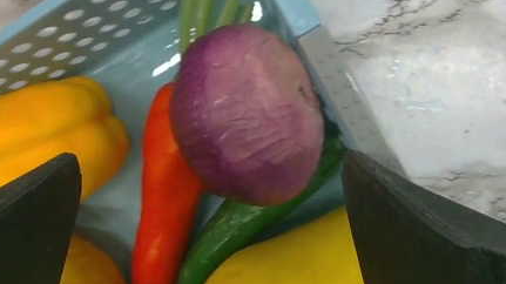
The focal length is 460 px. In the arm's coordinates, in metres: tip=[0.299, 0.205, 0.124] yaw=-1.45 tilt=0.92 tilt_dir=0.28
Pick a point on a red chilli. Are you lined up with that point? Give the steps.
Red chilli: at (164, 201)
Going straight down, the gripper lands at: (218, 160)
Error right in the picture ≈ -0.043 m
Error up in the picture ≈ -0.027 m
Picture right, in the arm's axes = (cos(yaw), sin(yaw)) = (cos(-1.45), sin(-1.45)) = (0.121, -0.993)
Picture up, in the arm's axes = (-sin(yaw), cos(yaw)) = (0.993, 0.121)
Move = error right * picture right + error up * picture up = -0.043 * (0.121, -0.993) + (-0.027) * (0.993, 0.121) = (-0.032, 0.039) m
Goal = tip + move = (0.299, 0.205) + (-0.032, 0.039) = (0.267, 0.244) m
Distance to move = sqrt((-0.032)^2 + 0.039^2) = 0.050 m
Lined up (within 0.02 m)? 0.050 >= 0.02, so no
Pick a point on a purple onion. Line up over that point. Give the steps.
Purple onion: at (247, 110)
Going straight down, the gripper lands at: (218, 160)
Error right in the picture ≈ 0.011 m
Error up in the picture ≈ 0.018 m
Picture right, in the arm's axes = (cos(yaw), sin(yaw)) = (cos(-1.45), sin(-1.45)) = (0.121, -0.993)
Picture up, in the arm's axes = (-sin(yaw), cos(yaw)) = (0.993, 0.121)
Move = error right * picture right + error up * picture up = 0.011 * (0.121, -0.993) + 0.018 * (0.993, 0.121) = (0.019, -0.009) m
Goal = tip + move = (0.299, 0.205) + (0.019, -0.009) = (0.318, 0.196) m
Distance to move = sqrt(0.019^2 + (-0.009)^2) = 0.021 m
Lined up before the move (within 0.02 m)? 0.021 >= 0.02, so no
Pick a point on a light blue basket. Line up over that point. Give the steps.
Light blue basket: at (126, 7)
Going straight down, the gripper lands at: (218, 160)
Error right in the picture ≈ -0.051 m
Error up in the picture ≈ 0.067 m
Picture right, in the arm's axes = (cos(yaw), sin(yaw)) = (cos(-1.45), sin(-1.45)) = (0.121, -0.993)
Picture up, in the arm's axes = (-sin(yaw), cos(yaw)) = (0.993, 0.121)
Move = error right * picture right + error up * picture up = -0.051 * (0.121, -0.993) + 0.067 * (0.993, 0.121) = (0.060, 0.059) m
Goal = tip + move = (0.299, 0.205) + (0.060, 0.059) = (0.359, 0.264) m
Distance to move = sqrt(0.060^2 + 0.059^2) = 0.084 m
Lined up before the move (within 0.02 m)? 0.084 >= 0.02, so no
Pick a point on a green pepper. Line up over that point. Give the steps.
Green pepper: at (237, 230)
Going straight down, the gripper lands at: (218, 160)
Error right in the picture ≈ -0.005 m (measured parallel to the ground, though from here the point appears right of the landing spot)
Error up in the picture ≈ -0.041 m
Picture right, in the arm's axes = (cos(yaw), sin(yaw)) = (cos(-1.45), sin(-1.45)) = (0.121, -0.993)
Picture up, in the arm's axes = (-sin(yaw), cos(yaw)) = (0.993, 0.121)
Move = error right * picture right + error up * picture up = -0.005 * (0.121, -0.993) + (-0.041) * (0.993, 0.121) = (-0.041, 0.000) m
Goal = tip + move = (0.299, 0.205) + (-0.041, 0.000) = (0.258, 0.205) m
Distance to move = sqrt((-0.041)^2 + 0.000^2) = 0.041 m
Lined up before the move (within 0.02 m)? 0.041 >= 0.02, so no
